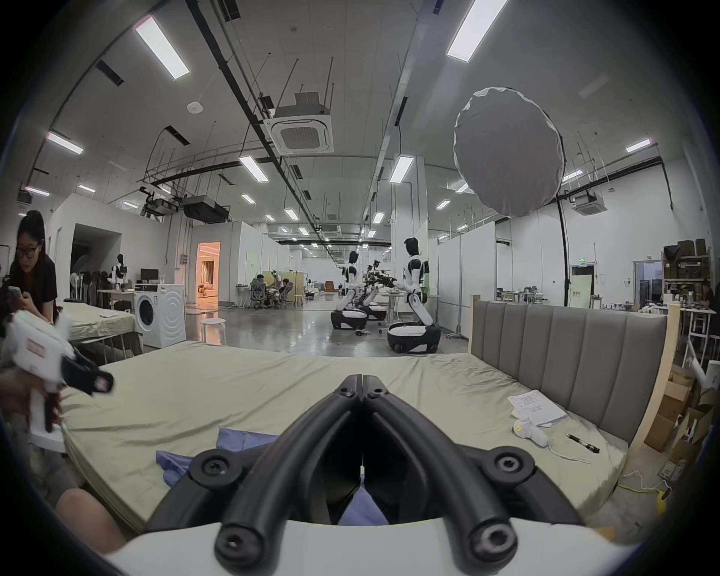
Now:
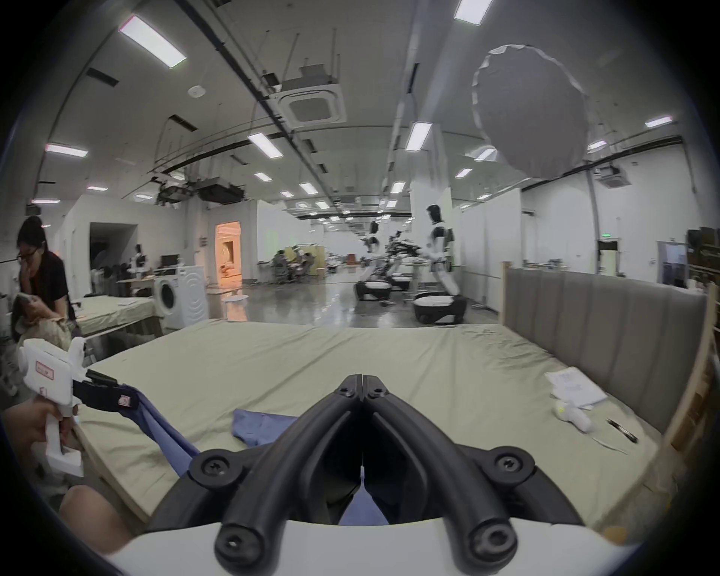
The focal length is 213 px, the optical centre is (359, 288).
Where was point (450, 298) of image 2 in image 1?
[424, 328]
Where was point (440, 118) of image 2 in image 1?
[423, 152]
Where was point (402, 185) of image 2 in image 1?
[382, 215]
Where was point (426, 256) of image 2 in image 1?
[401, 288]
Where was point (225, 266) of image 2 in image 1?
[204, 285]
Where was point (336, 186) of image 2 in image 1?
[319, 213]
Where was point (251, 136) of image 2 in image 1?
[241, 158]
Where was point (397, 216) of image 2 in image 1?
[376, 245]
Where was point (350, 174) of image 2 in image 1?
[333, 202]
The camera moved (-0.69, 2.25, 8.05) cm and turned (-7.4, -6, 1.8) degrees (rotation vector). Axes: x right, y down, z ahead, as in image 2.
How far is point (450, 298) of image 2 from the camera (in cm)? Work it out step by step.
Match in image 1: (424, 328)
Lens distortion: small
Corrected for the turn = (424, 328) rotated by (7.4, 6, -1.8) degrees = (449, 299)
Shift in x = 449 − 450 = -1 px, too small to triangulate
Depth by eye ≈ 258.7 cm
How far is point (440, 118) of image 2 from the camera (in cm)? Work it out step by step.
Match in image 1: (423, 152)
Lens distortion: too large to triangulate
Depth by eye ≈ 499.5 cm
